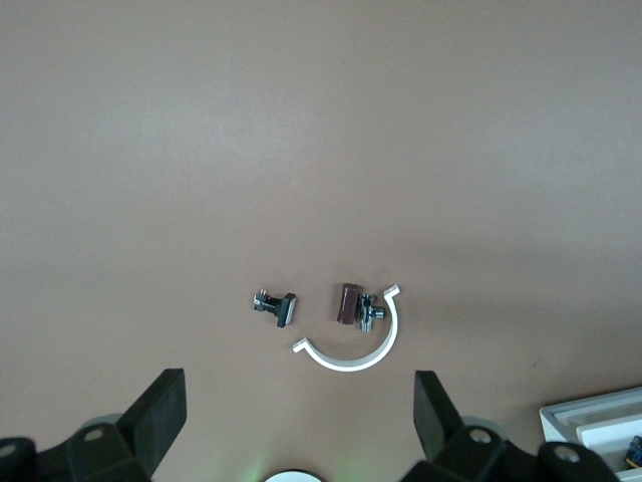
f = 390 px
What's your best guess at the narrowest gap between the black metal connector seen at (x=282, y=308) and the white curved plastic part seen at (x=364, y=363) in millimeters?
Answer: 36
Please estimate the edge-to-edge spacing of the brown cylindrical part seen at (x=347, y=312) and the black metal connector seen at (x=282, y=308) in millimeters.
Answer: 70
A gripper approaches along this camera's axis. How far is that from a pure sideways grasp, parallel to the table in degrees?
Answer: 81
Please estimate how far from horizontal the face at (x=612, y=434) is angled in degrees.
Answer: 6
